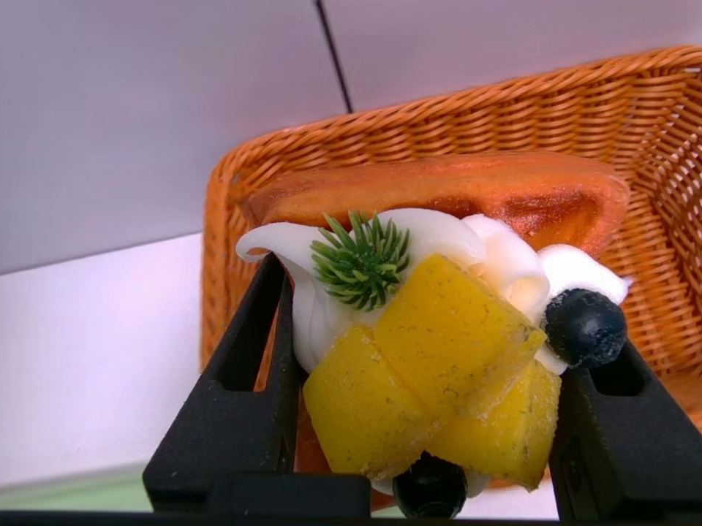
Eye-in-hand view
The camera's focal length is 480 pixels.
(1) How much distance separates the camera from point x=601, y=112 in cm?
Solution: 26.5 cm
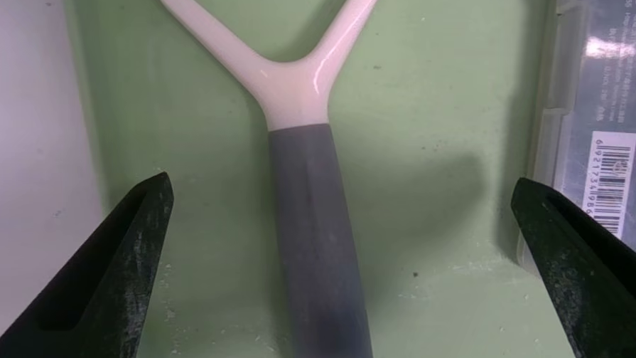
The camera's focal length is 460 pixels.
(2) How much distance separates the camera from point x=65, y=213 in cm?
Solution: 13.8 cm
